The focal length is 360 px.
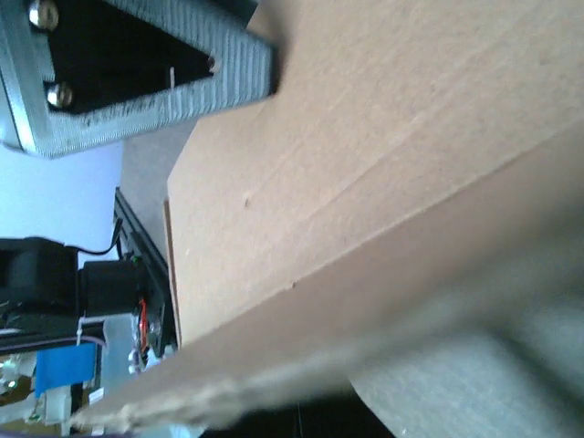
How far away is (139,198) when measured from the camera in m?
0.490

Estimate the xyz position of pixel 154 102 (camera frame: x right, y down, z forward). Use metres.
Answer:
(-0.041, -0.035, 0.107)

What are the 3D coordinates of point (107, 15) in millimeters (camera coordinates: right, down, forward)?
(-57, -64, 110)

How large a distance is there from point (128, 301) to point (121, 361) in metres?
0.227

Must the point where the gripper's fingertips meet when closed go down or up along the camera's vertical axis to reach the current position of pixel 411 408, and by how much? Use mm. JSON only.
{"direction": "down", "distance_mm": 31}

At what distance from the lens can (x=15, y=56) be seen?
0.098m

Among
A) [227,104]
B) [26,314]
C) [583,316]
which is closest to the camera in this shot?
[583,316]

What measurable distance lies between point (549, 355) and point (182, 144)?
0.317m

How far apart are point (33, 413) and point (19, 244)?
1.112 meters

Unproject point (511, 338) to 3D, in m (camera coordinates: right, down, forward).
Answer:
(0.060, 0.032, 0.096)

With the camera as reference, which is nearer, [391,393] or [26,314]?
[391,393]

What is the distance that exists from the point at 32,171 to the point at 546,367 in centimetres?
71.2

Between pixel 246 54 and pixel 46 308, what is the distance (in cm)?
34.9

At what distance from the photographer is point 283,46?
0.356 feet

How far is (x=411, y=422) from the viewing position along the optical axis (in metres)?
0.121

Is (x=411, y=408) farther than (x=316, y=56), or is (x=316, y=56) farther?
(x=411, y=408)

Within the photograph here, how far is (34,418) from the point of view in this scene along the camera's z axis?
3.662 ft

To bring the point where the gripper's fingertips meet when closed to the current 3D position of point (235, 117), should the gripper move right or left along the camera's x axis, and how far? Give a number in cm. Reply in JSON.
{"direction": "left", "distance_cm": 2.4}

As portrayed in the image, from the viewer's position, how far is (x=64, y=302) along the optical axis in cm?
34.7

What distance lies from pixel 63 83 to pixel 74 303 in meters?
0.318

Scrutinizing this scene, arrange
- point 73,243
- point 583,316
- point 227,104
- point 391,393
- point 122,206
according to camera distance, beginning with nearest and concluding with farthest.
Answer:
point 583,316 < point 227,104 < point 391,393 < point 122,206 < point 73,243

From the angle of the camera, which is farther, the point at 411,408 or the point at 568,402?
the point at 411,408

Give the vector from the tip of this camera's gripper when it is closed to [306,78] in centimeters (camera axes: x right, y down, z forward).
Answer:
(0.3, -7.3, 0.3)

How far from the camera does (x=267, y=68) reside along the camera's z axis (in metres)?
0.102

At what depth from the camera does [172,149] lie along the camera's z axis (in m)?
0.363

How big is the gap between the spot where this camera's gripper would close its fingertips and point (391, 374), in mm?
53

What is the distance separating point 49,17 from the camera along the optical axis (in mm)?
99
